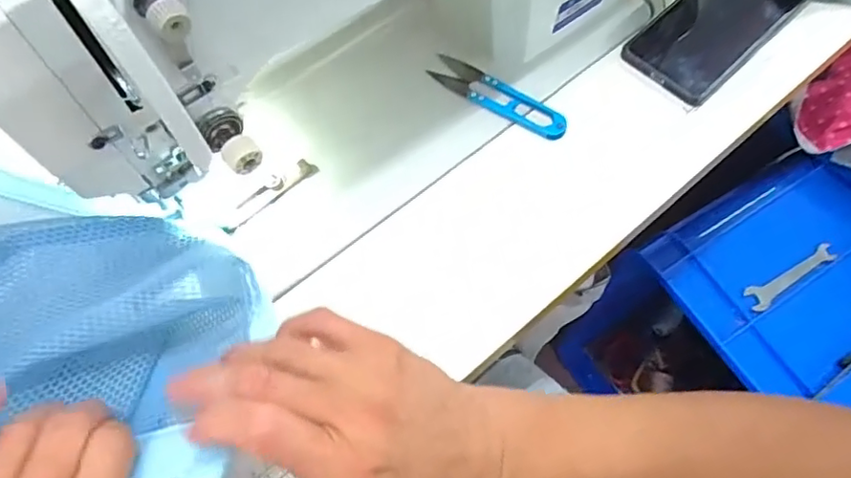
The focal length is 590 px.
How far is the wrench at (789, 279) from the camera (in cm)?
68.8
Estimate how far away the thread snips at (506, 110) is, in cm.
46.5
